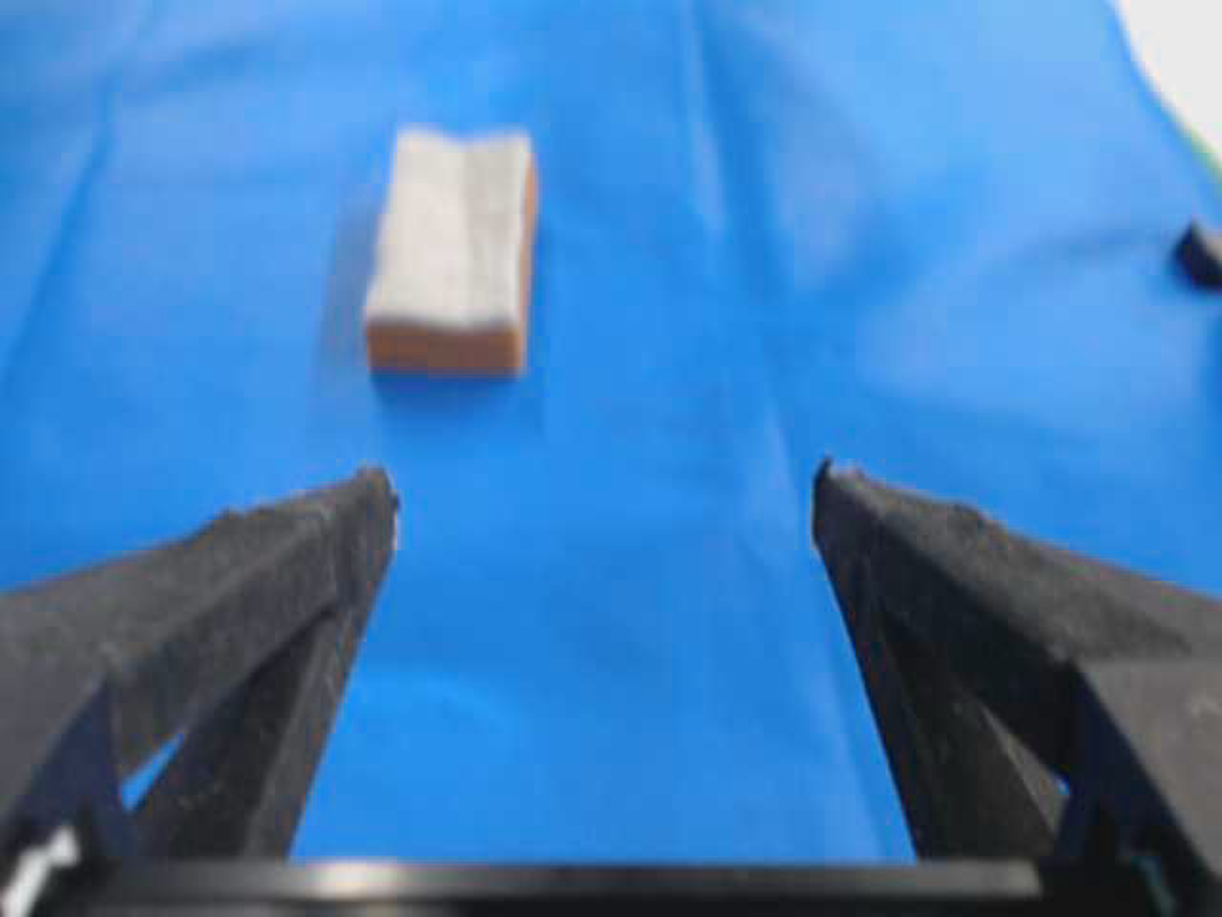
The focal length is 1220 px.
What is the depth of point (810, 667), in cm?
36.8
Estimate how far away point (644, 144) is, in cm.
53.7
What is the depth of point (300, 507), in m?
0.140
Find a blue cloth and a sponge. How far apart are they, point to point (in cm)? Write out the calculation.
Blue cloth: at (631, 631), depth ≈ 37.4 cm
Sponge: at (453, 249), depth ≈ 44.6 cm
Difference across the image ≈ 14.4 cm
Depth difference = 44.6 - 37.4 = 7.2 cm
Straight-line distance = sqrt(difference across the image^2 + depth difference^2) = sqrt(14.4^2 + 7.2^2) = 16.1 cm
